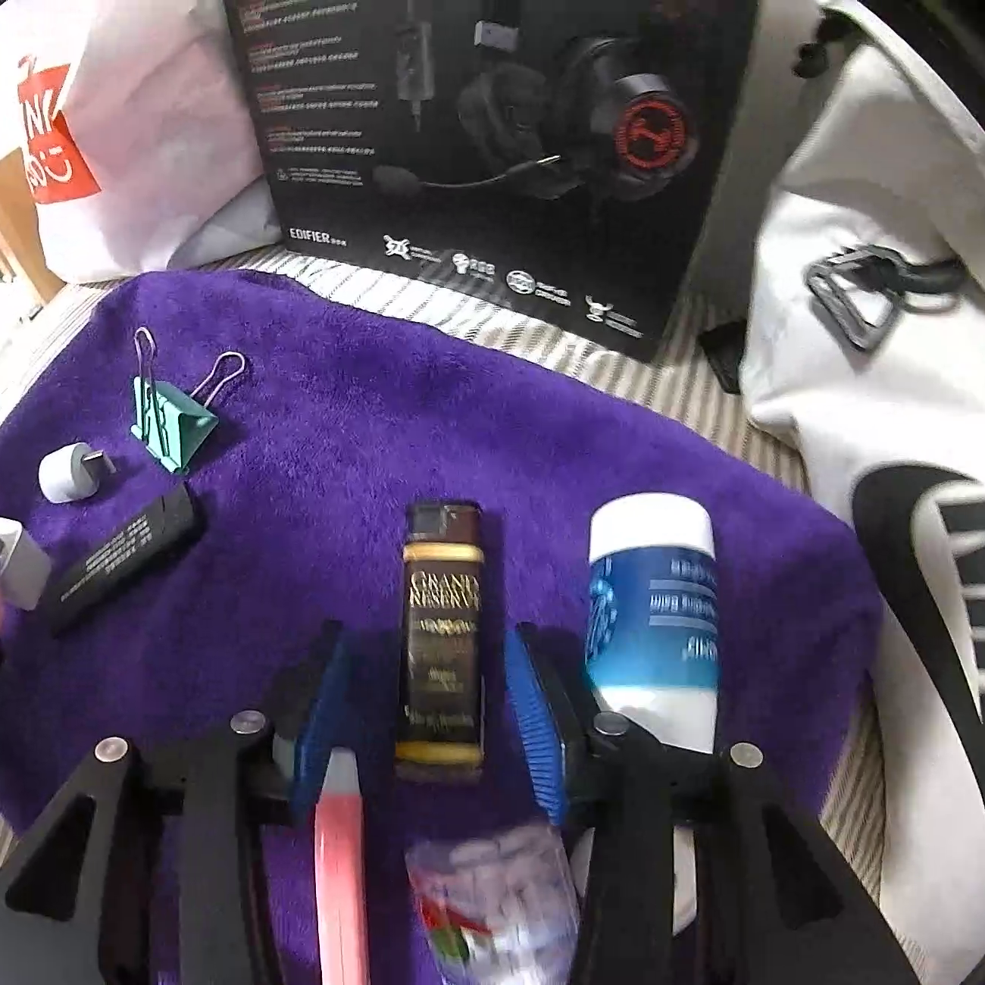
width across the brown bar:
21 mm
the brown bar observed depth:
119 mm
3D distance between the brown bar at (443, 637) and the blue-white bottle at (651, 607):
54 mm
